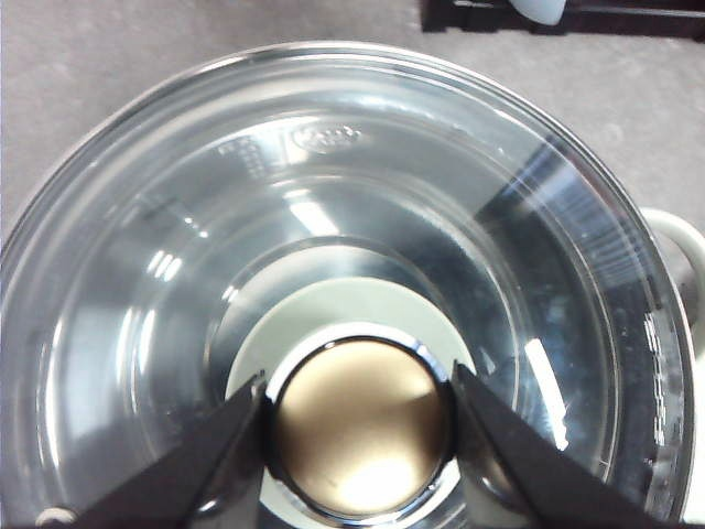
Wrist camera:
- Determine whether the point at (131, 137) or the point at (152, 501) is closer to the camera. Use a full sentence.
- Depth-wise, of the point at (131, 137) and the point at (152, 501), the nearer is the point at (152, 501).
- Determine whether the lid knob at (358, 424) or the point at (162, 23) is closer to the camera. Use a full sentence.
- Depth-wise, of the lid knob at (358, 424) and the point at (162, 23), the nearer is the lid knob at (358, 424).
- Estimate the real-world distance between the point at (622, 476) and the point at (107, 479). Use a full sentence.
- The estimated distance from the point at (107, 479) to the point at (622, 476) is 0.190 m.
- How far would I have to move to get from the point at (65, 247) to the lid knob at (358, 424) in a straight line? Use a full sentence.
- The 3D distance between the point at (65, 247) and the lid knob at (358, 424) comes to 0.130 m.
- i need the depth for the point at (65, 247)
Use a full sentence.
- The z-distance from the camera to the point at (65, 247) is 0.174 m.
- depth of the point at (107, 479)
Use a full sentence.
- Relative to the camera, the point at (107, 479) sits at a depth of 0.186 m.
